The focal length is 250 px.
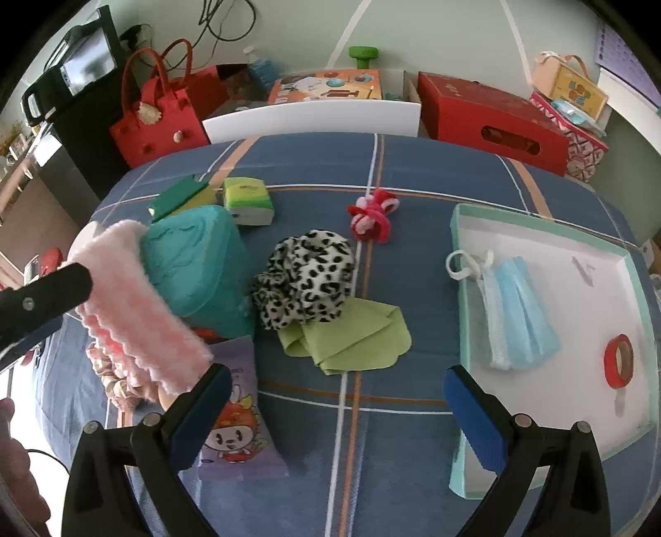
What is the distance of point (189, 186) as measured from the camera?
23.6cm

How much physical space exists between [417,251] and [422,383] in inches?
4.40

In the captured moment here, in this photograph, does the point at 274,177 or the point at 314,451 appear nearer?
the point at 314,451

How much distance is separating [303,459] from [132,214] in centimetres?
40.0

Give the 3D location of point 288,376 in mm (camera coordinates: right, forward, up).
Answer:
(-33, 172, -60)

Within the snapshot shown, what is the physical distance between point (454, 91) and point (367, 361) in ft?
1.730

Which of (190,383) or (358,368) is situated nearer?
(190,383)

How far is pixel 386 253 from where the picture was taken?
0.703 ft

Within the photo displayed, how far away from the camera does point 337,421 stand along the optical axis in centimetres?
15.5

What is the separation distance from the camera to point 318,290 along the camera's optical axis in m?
0.128

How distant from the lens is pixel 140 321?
0.334 feet

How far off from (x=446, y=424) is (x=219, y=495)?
174 millimetres

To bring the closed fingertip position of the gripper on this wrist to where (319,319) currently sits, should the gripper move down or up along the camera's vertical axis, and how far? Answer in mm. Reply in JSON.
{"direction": "up", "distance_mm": 21}

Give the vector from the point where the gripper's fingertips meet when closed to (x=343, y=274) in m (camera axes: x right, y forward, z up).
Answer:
(0.003, 0.000, 0.045)

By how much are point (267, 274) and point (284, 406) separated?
9.4 cm

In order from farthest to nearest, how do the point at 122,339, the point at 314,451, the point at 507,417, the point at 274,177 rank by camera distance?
the point at 274,177
the point at 314,451
the point at 122,339
the point at 507,417

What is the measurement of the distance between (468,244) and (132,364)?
298 mm

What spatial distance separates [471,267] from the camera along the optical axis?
0.173m

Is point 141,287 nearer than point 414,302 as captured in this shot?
Yes

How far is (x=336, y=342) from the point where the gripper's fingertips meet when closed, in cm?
3.8

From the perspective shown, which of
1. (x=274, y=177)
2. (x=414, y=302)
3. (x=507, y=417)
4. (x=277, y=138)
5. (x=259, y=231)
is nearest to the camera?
(x=507, y=417)

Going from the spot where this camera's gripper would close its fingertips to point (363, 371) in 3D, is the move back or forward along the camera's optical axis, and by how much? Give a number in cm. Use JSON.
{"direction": "forward", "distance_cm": 4.0}

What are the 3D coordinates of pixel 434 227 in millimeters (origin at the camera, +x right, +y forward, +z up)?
(96, 226, 62)

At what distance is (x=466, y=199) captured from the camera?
24.4 centimetres

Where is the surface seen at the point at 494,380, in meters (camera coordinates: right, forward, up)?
(0.118, 0.153, -0.066)

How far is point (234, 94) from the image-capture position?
44.0cm

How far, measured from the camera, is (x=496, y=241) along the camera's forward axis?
8.16 inches
